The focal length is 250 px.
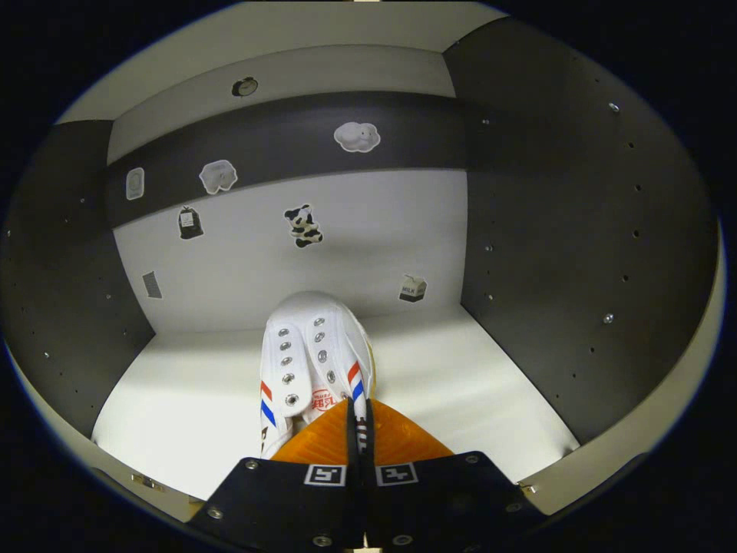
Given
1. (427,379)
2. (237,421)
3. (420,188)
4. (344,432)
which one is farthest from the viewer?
(420,188)

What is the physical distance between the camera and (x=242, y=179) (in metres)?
0.234

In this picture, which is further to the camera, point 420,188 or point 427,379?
point 420,188

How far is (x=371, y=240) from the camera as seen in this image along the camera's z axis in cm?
29.8

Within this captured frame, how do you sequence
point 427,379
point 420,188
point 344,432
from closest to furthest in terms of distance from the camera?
1. point 344,432
2. point 427,379
3. point 420,188

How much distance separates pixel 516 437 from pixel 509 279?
0.585 feet

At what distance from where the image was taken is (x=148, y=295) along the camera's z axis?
0.852 feet

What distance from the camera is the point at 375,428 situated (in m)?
0.096

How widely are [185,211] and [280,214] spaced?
12.7 centimetres

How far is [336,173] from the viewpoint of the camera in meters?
0.255

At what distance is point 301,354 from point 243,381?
0.427ft

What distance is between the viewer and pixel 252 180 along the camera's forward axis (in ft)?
0.778

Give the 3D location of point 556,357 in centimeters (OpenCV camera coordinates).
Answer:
(16.5, 7.8, 15.7)

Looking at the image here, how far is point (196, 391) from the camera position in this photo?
0.198 meters

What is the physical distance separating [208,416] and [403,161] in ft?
1.264

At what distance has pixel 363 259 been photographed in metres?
0.307

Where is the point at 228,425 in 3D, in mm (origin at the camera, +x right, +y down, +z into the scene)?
(-131, 159, 163)

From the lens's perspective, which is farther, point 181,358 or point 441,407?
point 181,358

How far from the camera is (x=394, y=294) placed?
0.338m

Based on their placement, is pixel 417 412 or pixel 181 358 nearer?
pixel 417 412

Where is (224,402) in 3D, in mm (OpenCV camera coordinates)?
(-147, 148, 190)

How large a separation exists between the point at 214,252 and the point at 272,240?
0.080 m

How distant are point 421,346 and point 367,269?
12.7cm
